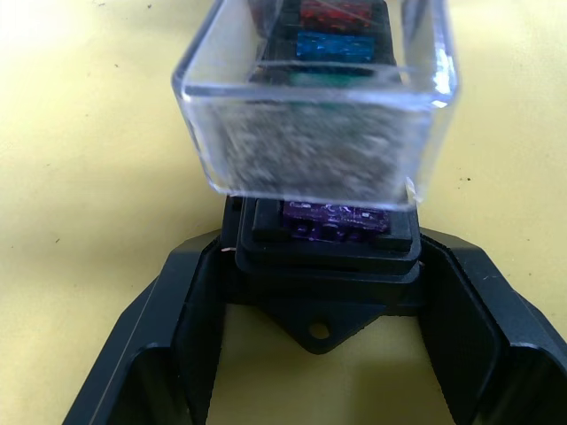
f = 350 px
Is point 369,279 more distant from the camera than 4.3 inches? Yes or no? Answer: No
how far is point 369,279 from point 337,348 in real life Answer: 0.9 inches
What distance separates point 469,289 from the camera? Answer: 2.5 inches
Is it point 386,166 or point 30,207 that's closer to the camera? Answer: Point 386,166
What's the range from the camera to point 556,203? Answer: 4.1 inches
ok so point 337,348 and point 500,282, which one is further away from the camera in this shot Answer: Point 337,348
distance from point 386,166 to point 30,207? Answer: 4.3 inches
